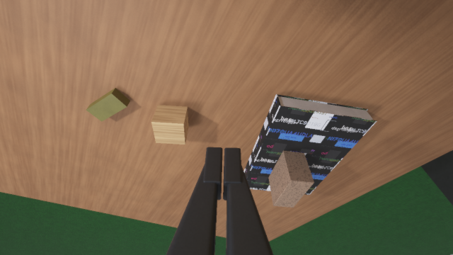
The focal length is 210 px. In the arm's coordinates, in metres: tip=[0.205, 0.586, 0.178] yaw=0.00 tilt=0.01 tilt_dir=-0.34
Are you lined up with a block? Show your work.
Block: at (170, 125)
Going straight down, the gripper lands at: (224, 51)
Gap right in the image ≈ -0.068 m
Gap up in the image ≈ -0.084 m
Image right, in the arm's axes = (cos(yaw), sin(yaw)) = (cos(0.00), sin(0.00)) = (1.000, 0.000)
Image up, in the arm's axes = (-sin(yaw), cos(yaw)) = (0.000, 1.000)
Move = gap right * image right + gap up * image up = -0.068 * (1.000, 0.000) + (-0.084) * (0.000, 1.000) = (-0.068, -0.084) m
New position = tip + move = (0.205, 0.586) + (-0.068, -0.084) = (0.137, 0.502) m
Length of the move = sqrt((-0.068)^2 + (-0.084)^2) = 0.108 m
Lined up (within 0.02 m)? 0.108 >= 0.02, so no
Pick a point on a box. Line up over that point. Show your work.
Box: at (289, 179)
Going straight down, the gripper lands at: (224, 51)
Gap right in the image ≈ 0.094 m
Gap up in the image ≈ -0.145 m
Image right, in the arm's axes = (cos(yaw), sin(yaw)) = (cos(0.00), sin(0.00)) = (1.000, 0.000)
Image up, in the arm's axes = (-sin(yaw), cos(yaw)) = (0.000, 1.000)
Move = gap right * image right + gap up * image up = 0.094 * (1.000, 0.000) + (-0.145) * (0.000, 1.000) = (0.094, -0.145) m
New position = tip + move = (0.205, 0.586) + (0.094, -0.145) = (0.299, 0.441) m
Length of the move = sqrt(0.094^2 + (-0.145)^2) = 0.173 m
Lined up already (within 0.02 m)? 0.173 >= 0.02, so no
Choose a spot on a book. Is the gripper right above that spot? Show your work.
Book: at (306, 136)
Going straight down, the gripper lands at: (224, 51)
Gap right in the image ≈ 0.122 m
Gap up in the image ≈ -0.111 m
Image right, in the arm's axes = (cos(yaw), sin(yaw)) = (cos(0.00), sin(0.00)) = (1.000, 0.000)
Image up, in the arm's axes = (-sin(yaw), cos(yaw)) = (0.000, 1.000)
Move = gap right * image right + gap up * image up = 0.122 * (1.000, 0.000) + (-0.111) * (0.000, 1.000) = (0.122, -0.111) m
New position = tip + move = (0.205, 0.586) + (0.122, -0.111) = (0.327, 0.475) m
Length of the move = sqrt(0.122^2 + (-0.111)^2) = 0.165 m
Lined up (within 0.02 m)? 0.165 >= 0.02, so no
